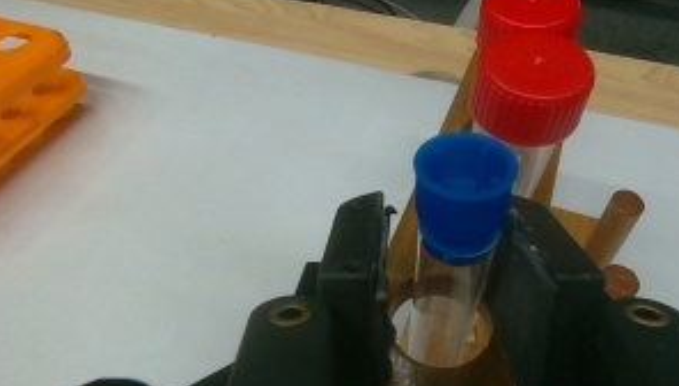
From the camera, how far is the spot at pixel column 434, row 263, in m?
~0.075 meters

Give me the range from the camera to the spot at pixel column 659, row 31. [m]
~1.427 meters

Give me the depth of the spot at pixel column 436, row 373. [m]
~0.080 meters

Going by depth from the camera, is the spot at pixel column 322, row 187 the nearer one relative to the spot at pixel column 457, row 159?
No

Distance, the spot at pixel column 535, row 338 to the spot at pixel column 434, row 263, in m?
~0.019 meters

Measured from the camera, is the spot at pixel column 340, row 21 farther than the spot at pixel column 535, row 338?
Yes

